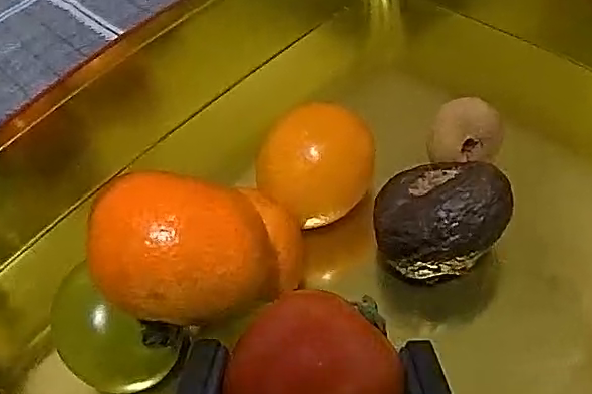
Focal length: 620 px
Operator: Suppose the mandarin at pixel <177, 249> is pushed on its left side, camera view. Does it slide toward the dark brown wrinkled fruit at pixel <439, 218>?
a. no
b. yes
Robot: b
Operator: Scanning sideways across the image, starting from which edge, right or left, would the small brown nut at pixel <467, 131> turn up sooner?
a. right
b. left
Robot: a
Operator: In a re-render with exponential distance fog, which would show stronger contrast, the small brown nut at pixel <467, 131> or the red-orange tomato-like fruit at pixel <311, 376>?
a. the small brown nut
b. the red-orange tomato-like fruit
Robot: b
Operator: With only the camera's flash as light, would the small brown nut at pixel <467, 131> receive less flash light than the red-orange tomato-like fruit at pixel <311, 376>?
a. yes
b. no
Robot: a
Operator: To find the red-orange tomato-like fruit at pixel <311, 376> in the image after spotting the mandarin at pixel <177, 249>, should I look right or left?
a. left
b. right
Robot: b
Operator: Going to the red-orange tomato-like fruit at pixel <311, 376> after the dark brown wrinkled fruit at pixel <439, 218>, would the gripper head left or right?
a. left
b. right
Robot: a
